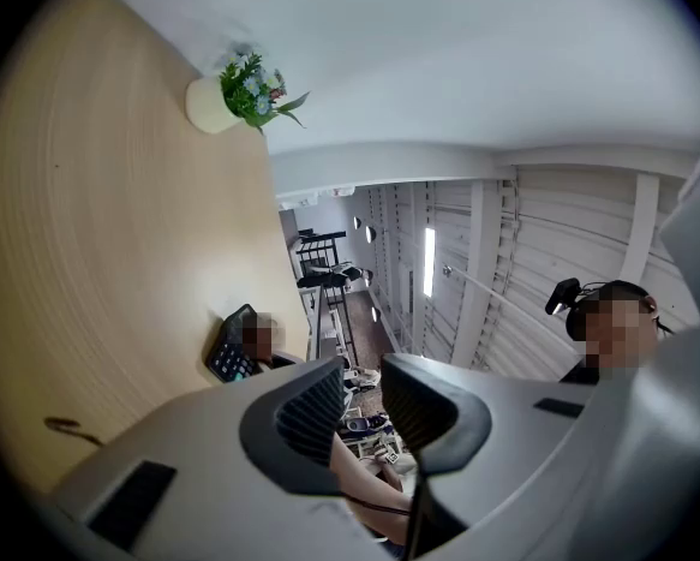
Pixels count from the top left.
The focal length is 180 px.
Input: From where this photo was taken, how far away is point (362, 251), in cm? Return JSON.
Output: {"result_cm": 476.4}
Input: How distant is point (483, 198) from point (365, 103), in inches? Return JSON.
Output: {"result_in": 68.1}
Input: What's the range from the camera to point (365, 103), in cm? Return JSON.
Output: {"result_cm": 48.7}
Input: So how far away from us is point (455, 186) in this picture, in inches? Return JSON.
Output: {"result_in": 89.4}
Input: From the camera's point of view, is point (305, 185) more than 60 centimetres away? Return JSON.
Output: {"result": true}
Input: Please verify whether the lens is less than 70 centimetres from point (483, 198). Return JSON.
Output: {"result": false}
